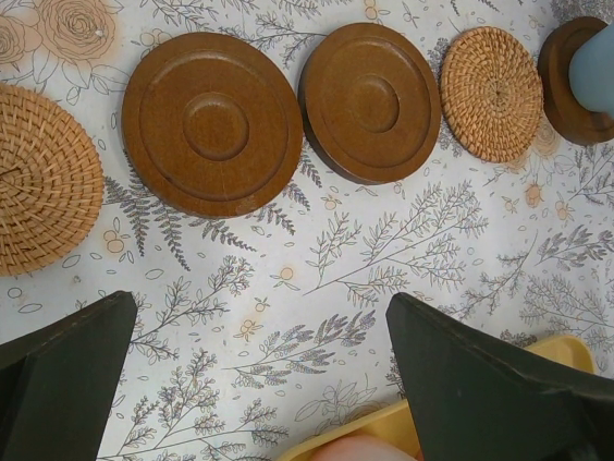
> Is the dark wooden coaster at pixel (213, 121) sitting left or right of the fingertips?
Left.
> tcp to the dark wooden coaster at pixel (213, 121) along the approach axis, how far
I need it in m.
0.138 m.
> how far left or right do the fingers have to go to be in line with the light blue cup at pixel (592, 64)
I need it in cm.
Right 26.1 cm.
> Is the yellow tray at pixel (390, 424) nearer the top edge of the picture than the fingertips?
No.
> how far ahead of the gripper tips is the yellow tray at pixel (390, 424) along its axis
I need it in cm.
1.3 cm.
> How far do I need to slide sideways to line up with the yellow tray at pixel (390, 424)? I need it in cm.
Right 8.8 cm.
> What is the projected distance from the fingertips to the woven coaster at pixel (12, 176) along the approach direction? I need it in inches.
3.3 in.
